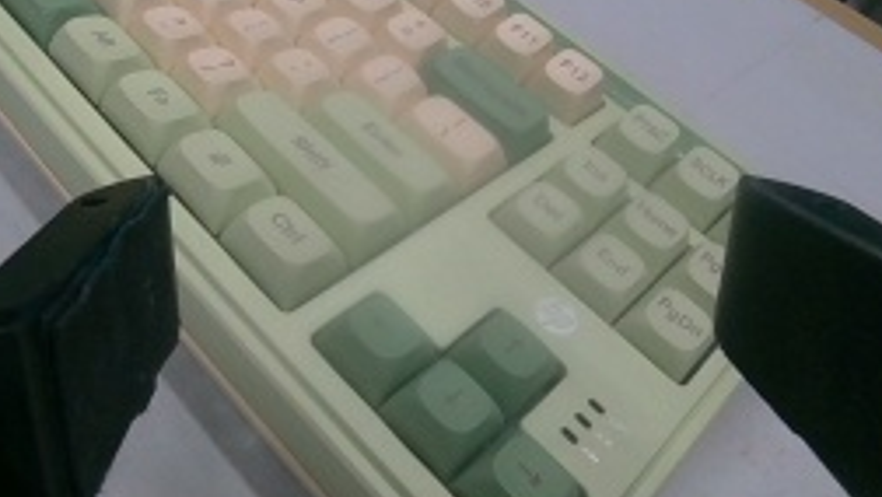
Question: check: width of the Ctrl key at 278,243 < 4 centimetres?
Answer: yep

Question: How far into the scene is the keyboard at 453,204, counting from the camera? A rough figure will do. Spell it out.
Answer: eighteen centimetres

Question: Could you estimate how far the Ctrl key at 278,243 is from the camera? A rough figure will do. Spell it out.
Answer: sixteen centimetres

